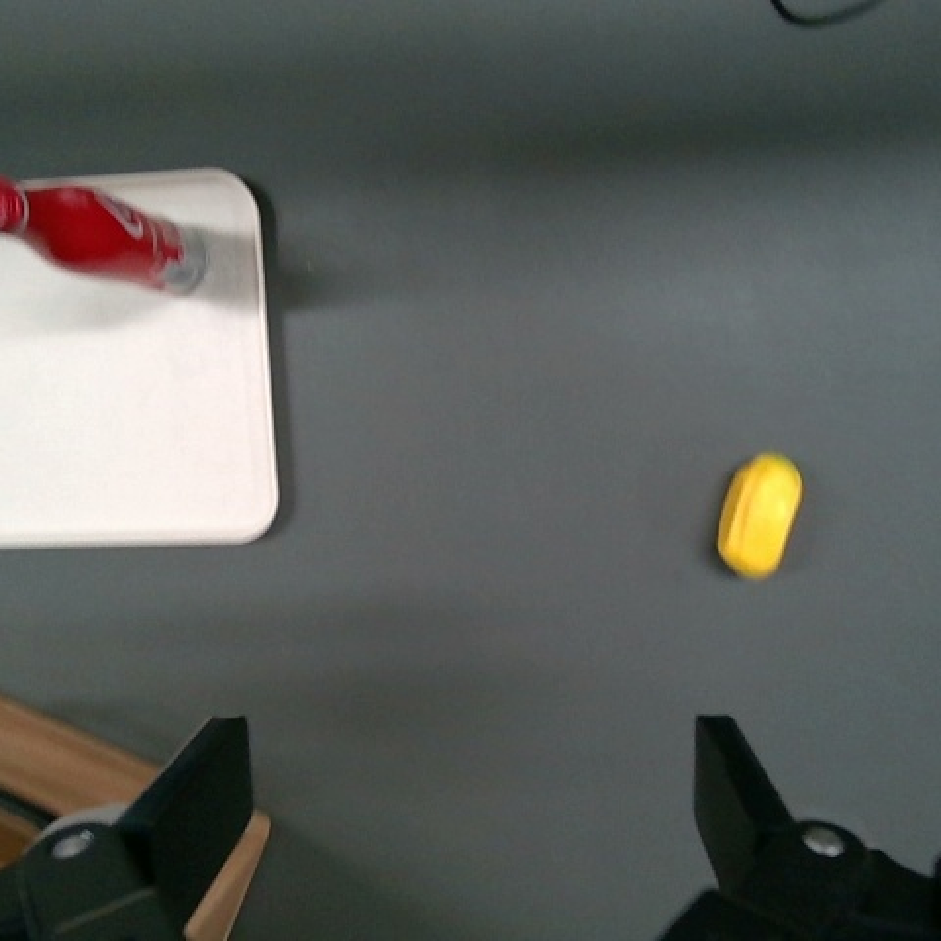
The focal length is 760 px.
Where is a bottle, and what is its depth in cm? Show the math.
Location: (77, 226)
Opposite edges: (64, 265), (90, 189)
Apparent size = √((90 - 64)² + (265 - 189)²) = 80 px
Actual size ≈ 4.7 cm
Depth = focal length · actual size / apparent size = 760 · 4.7 / 80 = 44.6 cm
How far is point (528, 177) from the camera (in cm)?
52.6
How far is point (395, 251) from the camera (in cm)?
53.9
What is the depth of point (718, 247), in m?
0.52
